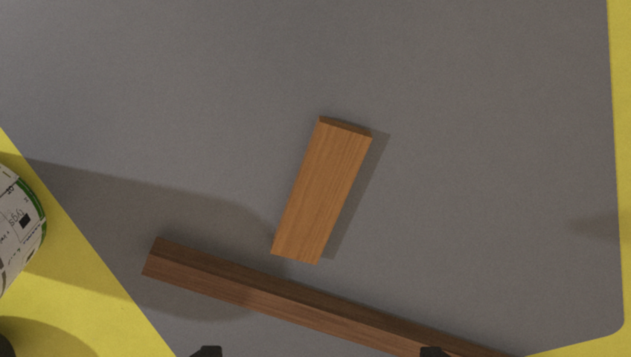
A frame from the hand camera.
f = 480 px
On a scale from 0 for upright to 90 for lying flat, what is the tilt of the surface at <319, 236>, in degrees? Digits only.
90

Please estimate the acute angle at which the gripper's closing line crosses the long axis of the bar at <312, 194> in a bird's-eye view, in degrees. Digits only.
71

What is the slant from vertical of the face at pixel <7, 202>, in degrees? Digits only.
0

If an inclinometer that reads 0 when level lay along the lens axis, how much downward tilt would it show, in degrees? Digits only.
60

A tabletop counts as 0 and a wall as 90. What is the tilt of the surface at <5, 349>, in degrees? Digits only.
70

